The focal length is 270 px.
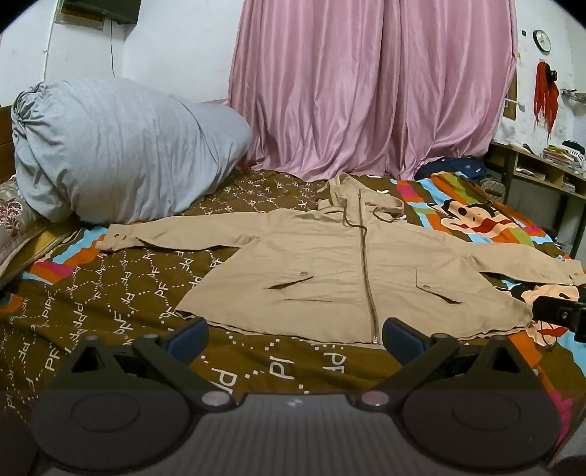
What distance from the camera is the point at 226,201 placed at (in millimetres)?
892

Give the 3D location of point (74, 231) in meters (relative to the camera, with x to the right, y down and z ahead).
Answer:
(-0.680, -0.070, 0.625)

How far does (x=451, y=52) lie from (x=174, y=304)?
1.832m

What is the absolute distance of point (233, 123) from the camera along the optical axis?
1.045m

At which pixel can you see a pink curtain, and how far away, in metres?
(366,84), 1.152 metres

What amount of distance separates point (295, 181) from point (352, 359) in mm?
884

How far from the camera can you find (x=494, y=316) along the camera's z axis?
0.370m

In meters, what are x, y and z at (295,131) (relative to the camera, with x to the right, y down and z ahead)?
(0.000, -0.628, 1.295)

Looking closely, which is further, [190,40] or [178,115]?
[190,40]

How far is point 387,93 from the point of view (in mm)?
1197

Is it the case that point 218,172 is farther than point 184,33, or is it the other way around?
point 184,33

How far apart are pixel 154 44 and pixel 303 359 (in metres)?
1.942

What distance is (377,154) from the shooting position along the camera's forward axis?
1.371 meters

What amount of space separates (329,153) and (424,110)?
0.703 m

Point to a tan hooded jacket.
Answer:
(329, 271)

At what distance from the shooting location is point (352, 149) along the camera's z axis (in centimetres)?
125.2

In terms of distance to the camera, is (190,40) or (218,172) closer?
(218,172)

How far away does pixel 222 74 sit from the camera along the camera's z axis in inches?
50.77

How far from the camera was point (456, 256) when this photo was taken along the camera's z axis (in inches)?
22.73
